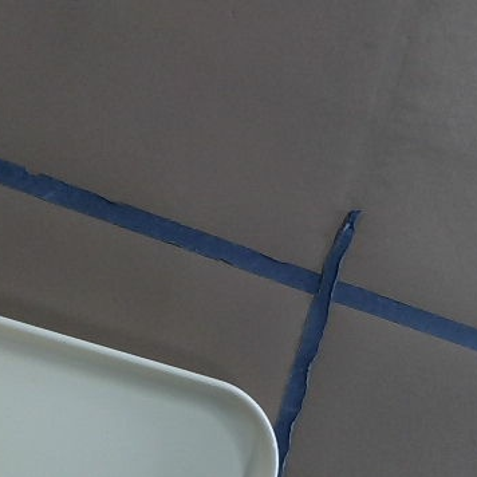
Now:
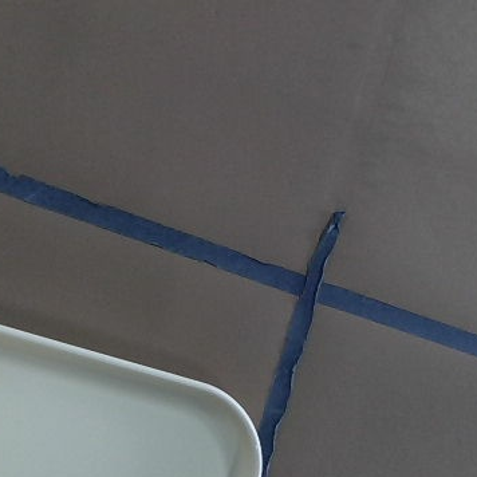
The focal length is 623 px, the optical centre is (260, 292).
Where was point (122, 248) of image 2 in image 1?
[140, 246]
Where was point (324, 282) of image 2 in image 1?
[340, 280]
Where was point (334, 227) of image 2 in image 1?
[349, 226]
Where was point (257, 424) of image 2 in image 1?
[274, 422]
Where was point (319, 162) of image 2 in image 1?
[335, 162]
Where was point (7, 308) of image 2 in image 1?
[26, 306]
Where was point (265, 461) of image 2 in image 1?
[282, 459]
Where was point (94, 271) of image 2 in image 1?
[112, 269]
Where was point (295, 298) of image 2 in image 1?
[311, 296]
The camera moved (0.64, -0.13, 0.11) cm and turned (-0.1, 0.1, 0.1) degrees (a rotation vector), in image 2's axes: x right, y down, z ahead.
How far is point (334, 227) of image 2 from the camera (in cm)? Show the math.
Same point in image 1: (349, 226)
Lens distortion: small
Without the rotation = (349, 226) rotated by (0.1, -0.1, -0.1) degrees = (348, 225)
Shift in x = 348 − 334 = 14 px
Pixels from centre = 348 − 260 = 88 px
Depth = (focal length × move right − pixels from centre × move ahead) / shift = (623 × 0.64 − 88 × 0.11) / 14 = (398.72 − 9.68) / 14 = 389.04 / 14 = 27.8 cm
